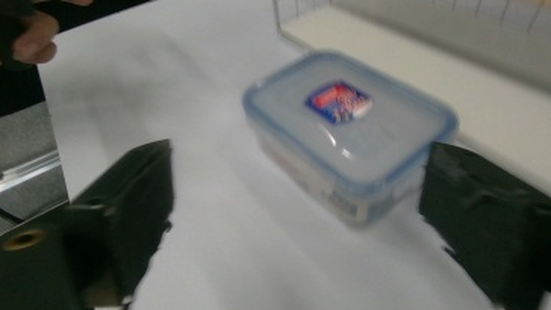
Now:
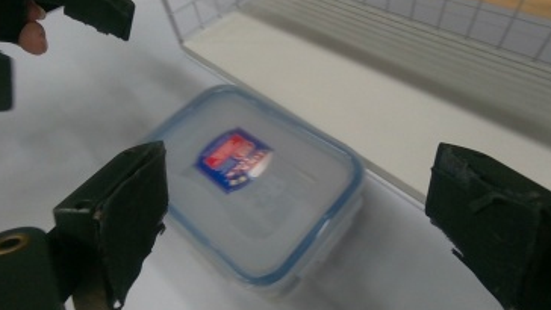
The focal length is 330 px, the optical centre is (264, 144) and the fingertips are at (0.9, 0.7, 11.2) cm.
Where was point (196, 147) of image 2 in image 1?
[304, 91]
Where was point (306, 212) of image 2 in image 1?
[402, 146]
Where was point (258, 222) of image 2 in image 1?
[360, 149]
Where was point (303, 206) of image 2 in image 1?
[399, 142]
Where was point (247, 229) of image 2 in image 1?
[351, 152]
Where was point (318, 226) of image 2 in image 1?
[414, 157]
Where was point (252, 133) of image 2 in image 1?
[353, 84]
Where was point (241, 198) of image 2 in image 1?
[345, 131]
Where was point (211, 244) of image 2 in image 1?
[320, 160]
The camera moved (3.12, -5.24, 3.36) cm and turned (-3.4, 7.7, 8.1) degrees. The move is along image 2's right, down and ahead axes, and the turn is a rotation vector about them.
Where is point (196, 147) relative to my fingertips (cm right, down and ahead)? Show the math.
Same point in image 1: (304, 91)
Lens distortion: small
Corrected for the turn = (304, 91) rotated by (3.4, -7.7, -8.1) degrees = (251, 69)
Disparity in y = 69 - 147 = -78 px
Pixels from centre = 69 - 144 = -75 px
Depth = (focal length · move down - pixels from centre · move ahead) / disparity = (330 · (-5.24) - (-75) · 3.36) / (-78) = (-1729.2 - (-252)) / (-78) = -1477.2 / (-78) = 18.9 cm
Right of the camera = (x - centre x) · depth / focal length = (196 - 264) · 18.9 / 330 = -3.9 cm
Down from the camera = (y - centre y) · depth / focal length = (147 - 144) · 18.9 / 330 = 0.2 cm
From the fingertips = (right, down, depth) - fingertips = (-3.9, 0.2, 18.9) - (0.9, 0.7, 11.2) = (-4.8, -0.5, 7.7) cm
Is that point where the fingertips would close? no
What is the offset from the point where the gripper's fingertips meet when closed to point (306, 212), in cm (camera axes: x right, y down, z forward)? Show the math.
Same point in image 1: (402, 146)
Lens distortion: small
Corrected for the turn = (402, 146) rotated by (3.4, -7.7, -8.1) degrees = (350, 111)
Disparity in y = 111 - 212 = -101 px
Pixels from centre = 111 - 144 = -33 px
Depth = (focal length · move down - pixels from centre · move ahead) / disparity = (330 · (-5.24) - (-33) · 3.36) / (-101) = (-1729.2 - (-110.88)) / (-101) = -1618.32 / (-101) = 16.0 cm
Right of the camera = (x - centre x) · depth / focal length = (306 - 264) · 16.0 / 330 = 2.0 cm
Down from the camera = (y - centre y) · depth / focal length = (212 - 144) · 16.0 / 330 = 3.3 cm
From the fingertips = (right, down, depth) - fingertips = (2.0, 3.3, 16.0) - (0.9, 0.7, 11.2) = (1.1, 2.6, 4.8) cm
Is that point where the fingertips would close? no
